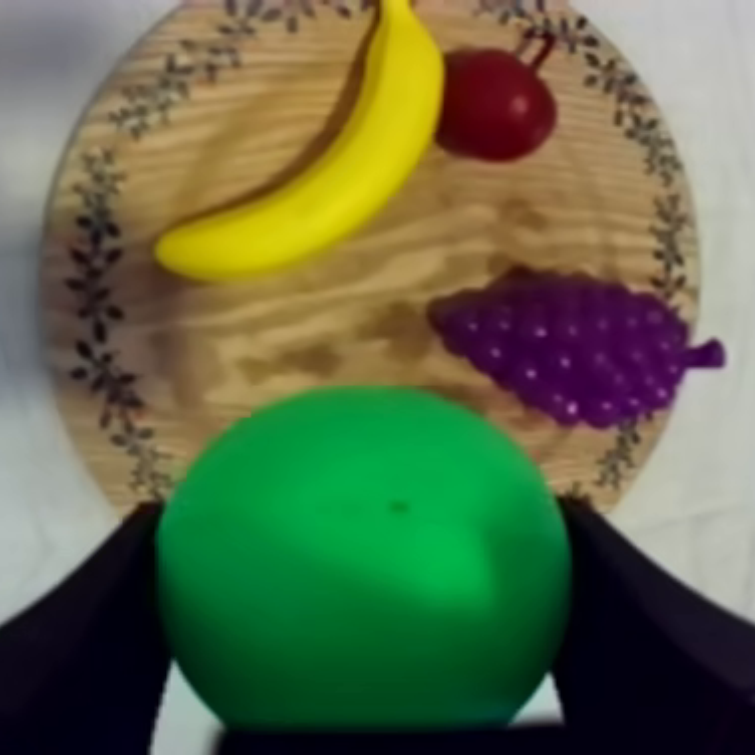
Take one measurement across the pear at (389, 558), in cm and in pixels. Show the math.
Real span: about 6.5 cm
Edges: (157, 558), (569, 558)
Span in the image = 569 - 157 = 412 px
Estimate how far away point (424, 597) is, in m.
0.105
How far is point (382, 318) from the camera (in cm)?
36.3
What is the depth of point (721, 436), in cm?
43.0
